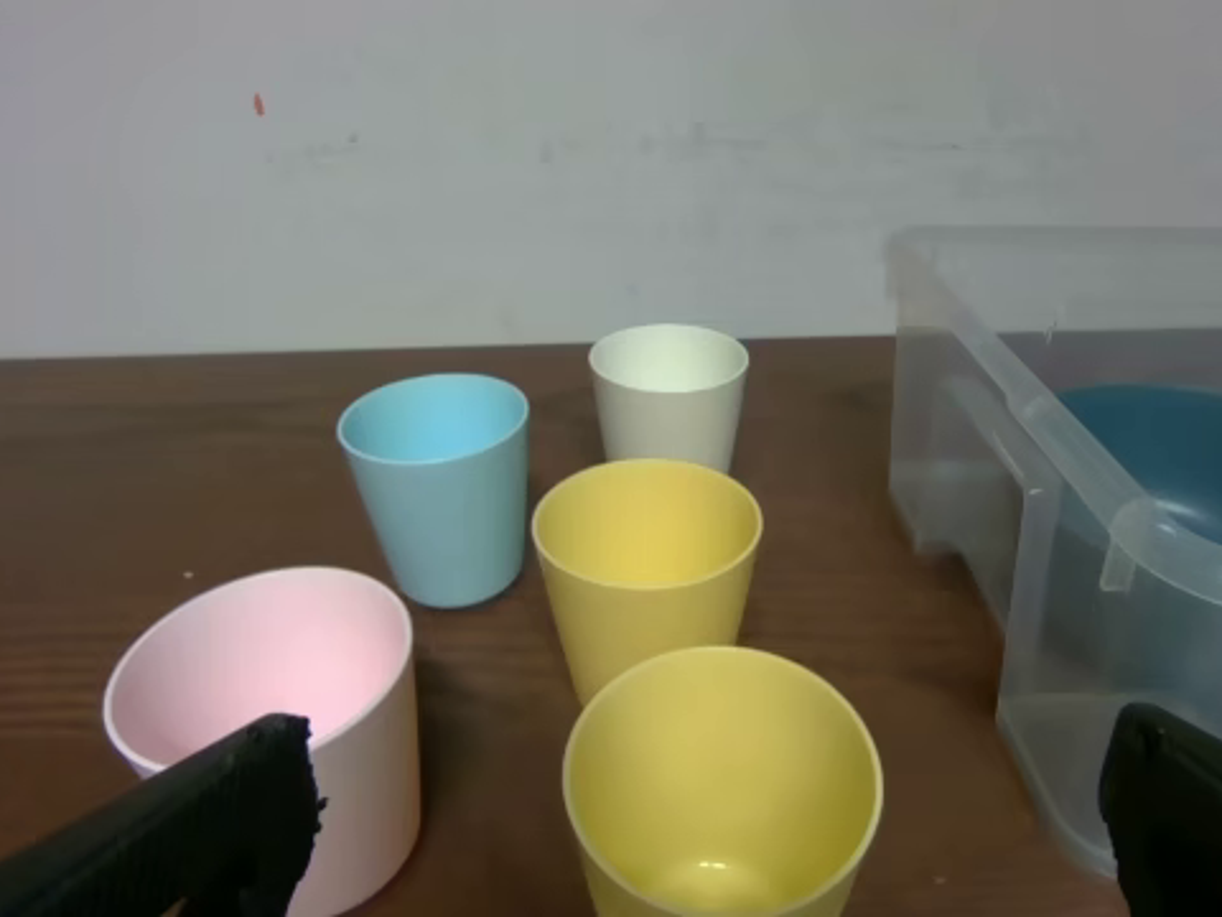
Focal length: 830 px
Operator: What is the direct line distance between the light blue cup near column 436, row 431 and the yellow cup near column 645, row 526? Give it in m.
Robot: roughly 0.112 meters
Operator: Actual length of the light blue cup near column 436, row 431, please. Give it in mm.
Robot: Maybe 99 millimeters.
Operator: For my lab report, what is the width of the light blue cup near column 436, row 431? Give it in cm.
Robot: Just about 6.6 centimeters.
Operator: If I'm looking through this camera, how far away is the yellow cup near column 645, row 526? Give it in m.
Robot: 0.318 meters or so.
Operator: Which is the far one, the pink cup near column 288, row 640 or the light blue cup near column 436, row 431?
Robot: The light blue cup is the farther one.
